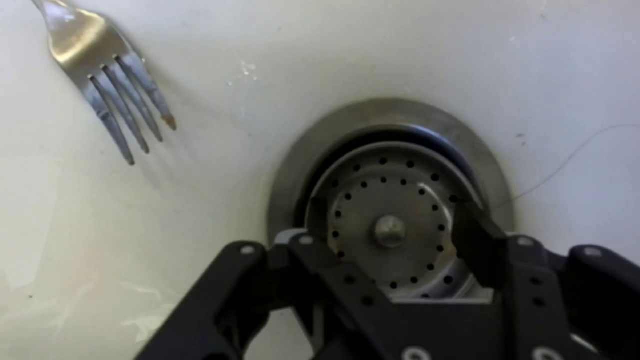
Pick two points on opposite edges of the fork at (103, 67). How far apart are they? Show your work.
Actual span ≈ 2.7 cm
Opposite edges: (77, 86), (131, 48)
Span in pixels = √((131 − 77)² + (86 − 48)²) = 66 px
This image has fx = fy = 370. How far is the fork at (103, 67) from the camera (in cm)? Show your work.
Depth = focal length × actual span / span in pixels = 370 × 2.7 / 66 = 15.1 cm
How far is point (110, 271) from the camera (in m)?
0.146
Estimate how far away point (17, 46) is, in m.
0.148
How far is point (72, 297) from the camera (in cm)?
14.4
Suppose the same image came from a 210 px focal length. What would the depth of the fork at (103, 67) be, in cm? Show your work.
Depth = focal length × actual span / span in pixels = 210 × 2.7 / 66 = 8.6 cm
